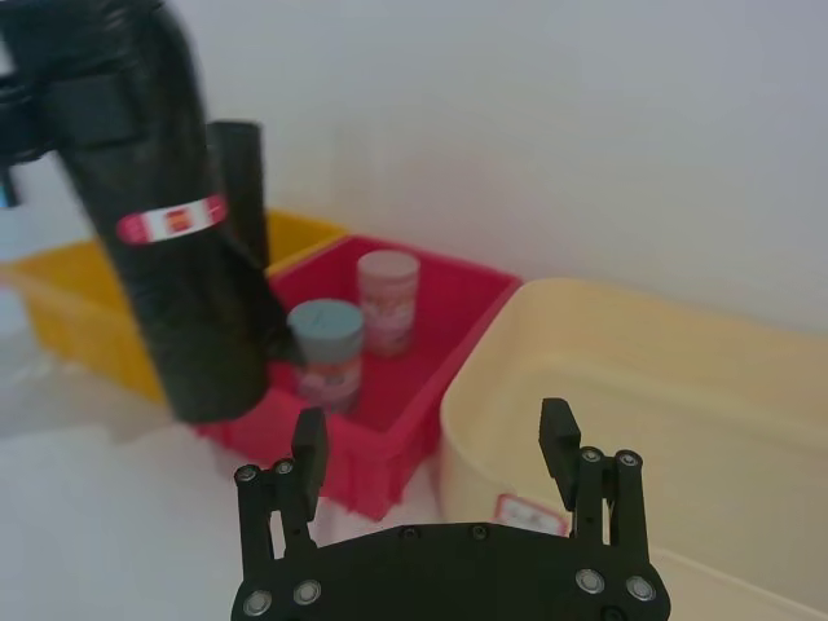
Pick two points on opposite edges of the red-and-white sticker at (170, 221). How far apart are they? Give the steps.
True size ≈ 3.6 cm
Edge pixels: (117, 234), (227, 209)
Size in pixels = √((227 − 117)² + (234 − 209)²) = 113 px
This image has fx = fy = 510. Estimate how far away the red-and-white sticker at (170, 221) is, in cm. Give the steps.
Depth = focal length × true size / size in pixels = 510 × 3.6 / 113 = 16.2 cm
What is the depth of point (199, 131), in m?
0.165
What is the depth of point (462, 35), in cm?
43.0
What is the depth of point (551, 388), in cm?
41.2
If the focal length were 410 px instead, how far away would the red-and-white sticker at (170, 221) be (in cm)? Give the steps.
Depth = focal length × true size / size in pixels = 410 × 3.6 / 113 = 13.1 cm
